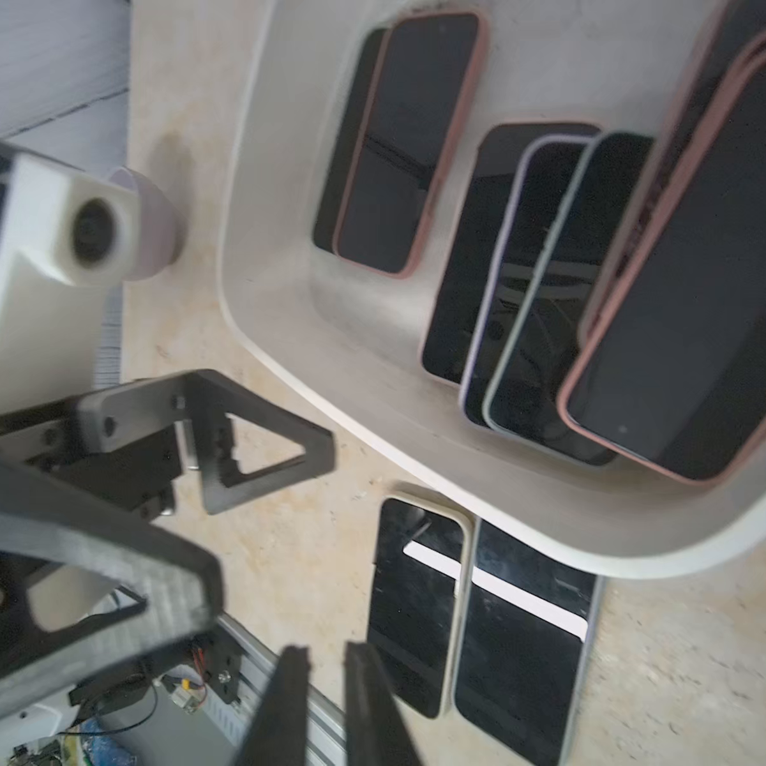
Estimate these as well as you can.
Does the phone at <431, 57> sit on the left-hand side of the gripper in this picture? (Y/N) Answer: N
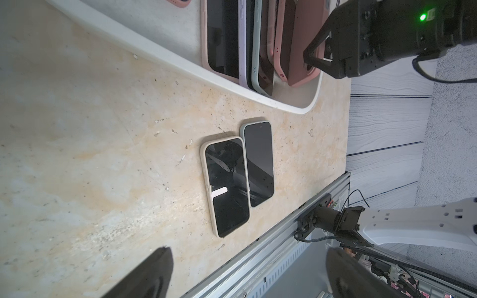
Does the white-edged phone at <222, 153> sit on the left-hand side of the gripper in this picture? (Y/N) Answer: Y
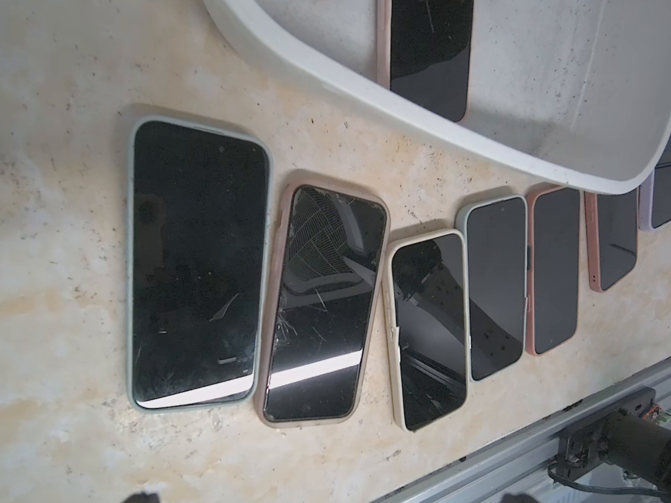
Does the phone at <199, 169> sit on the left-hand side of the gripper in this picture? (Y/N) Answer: Y
